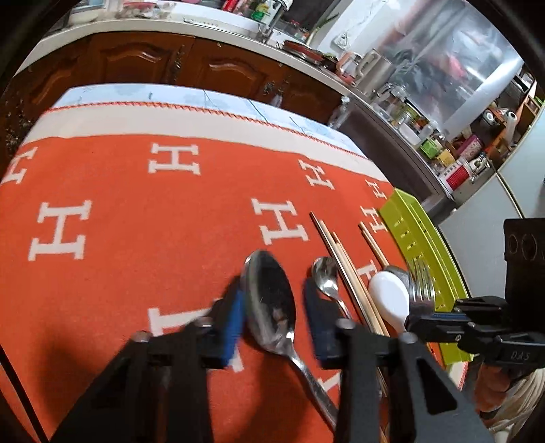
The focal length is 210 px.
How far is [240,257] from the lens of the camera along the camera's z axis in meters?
0.144

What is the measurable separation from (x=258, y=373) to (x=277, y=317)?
3.8 centimetres

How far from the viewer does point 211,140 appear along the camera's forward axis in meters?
0.207

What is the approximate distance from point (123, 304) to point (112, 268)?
0.076ft

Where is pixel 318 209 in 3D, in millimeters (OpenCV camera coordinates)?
(51, -23, 223)

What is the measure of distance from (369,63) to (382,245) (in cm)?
107.3

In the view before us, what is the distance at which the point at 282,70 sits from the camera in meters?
0.624

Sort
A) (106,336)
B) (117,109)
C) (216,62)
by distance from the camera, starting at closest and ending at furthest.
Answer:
(106,336) < (117,109) < (216,62)

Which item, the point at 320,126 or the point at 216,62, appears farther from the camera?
the point at 216,62

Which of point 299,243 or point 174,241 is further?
point 299,243

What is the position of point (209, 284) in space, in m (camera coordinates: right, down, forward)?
(-0.038, 0.032, 0.122)

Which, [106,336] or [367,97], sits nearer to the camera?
[106,336]

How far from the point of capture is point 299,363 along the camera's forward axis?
0.111 metres

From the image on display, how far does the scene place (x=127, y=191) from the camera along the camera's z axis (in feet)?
0.413

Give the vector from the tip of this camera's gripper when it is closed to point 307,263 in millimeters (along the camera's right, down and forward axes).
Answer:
(30, -8, 39)

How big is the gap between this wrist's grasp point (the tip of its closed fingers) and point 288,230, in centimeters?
6.4

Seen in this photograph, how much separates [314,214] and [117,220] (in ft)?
0.588

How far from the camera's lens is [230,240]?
148 millimetres

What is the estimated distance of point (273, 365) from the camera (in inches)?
4.29

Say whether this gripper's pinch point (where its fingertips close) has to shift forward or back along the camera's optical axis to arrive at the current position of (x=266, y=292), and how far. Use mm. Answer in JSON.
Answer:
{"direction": "back", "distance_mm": 23}

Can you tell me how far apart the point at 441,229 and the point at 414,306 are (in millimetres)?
692

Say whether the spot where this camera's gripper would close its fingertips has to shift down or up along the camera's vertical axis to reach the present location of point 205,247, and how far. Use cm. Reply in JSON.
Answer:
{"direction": "up", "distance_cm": 2.4}

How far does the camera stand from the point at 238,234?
15.4 cm

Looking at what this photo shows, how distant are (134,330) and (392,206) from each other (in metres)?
0.335

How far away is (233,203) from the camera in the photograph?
169 mm

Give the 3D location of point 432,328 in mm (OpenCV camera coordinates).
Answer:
(104, 63, 94)

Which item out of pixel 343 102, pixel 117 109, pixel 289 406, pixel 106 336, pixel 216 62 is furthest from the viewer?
pixel 343 102
